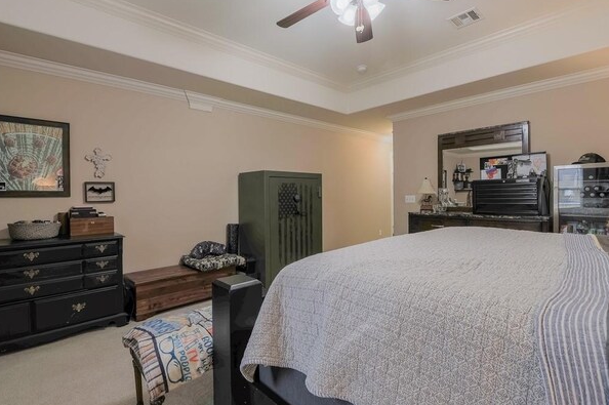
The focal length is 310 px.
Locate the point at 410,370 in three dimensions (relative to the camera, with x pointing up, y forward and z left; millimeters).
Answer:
(-441, 820, -278)

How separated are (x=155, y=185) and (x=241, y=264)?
4.30 ft

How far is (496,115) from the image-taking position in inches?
153

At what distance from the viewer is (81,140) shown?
118 inches

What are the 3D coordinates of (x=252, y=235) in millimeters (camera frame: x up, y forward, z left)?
(-413, 3923, 654)

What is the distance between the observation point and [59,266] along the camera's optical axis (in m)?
2.48

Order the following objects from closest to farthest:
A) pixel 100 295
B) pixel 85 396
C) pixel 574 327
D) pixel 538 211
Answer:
pixel 574 327
pixel 85 396
pixel 100 295
pixel 538 211

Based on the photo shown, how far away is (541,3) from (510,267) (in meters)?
2.80

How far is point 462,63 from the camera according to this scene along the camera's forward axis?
11.4 feet

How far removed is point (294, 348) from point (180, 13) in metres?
2.92

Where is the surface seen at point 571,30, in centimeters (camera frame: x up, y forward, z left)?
(156, 285, -241)

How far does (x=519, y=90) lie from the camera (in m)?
3.67

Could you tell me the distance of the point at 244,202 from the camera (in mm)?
4070

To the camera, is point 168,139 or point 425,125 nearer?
point 168,139

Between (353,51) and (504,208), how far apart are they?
2.44 m

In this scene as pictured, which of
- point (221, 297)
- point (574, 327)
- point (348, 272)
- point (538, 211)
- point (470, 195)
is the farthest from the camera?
point (470, 195)

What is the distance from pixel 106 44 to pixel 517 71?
3842mm

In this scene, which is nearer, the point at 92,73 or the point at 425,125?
the point at 92,73

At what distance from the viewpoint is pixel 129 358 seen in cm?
225

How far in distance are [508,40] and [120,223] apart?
14.3 ft

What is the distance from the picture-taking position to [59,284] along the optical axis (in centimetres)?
247

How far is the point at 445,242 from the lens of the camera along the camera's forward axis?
1660 mm

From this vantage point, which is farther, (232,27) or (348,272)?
(232,27)
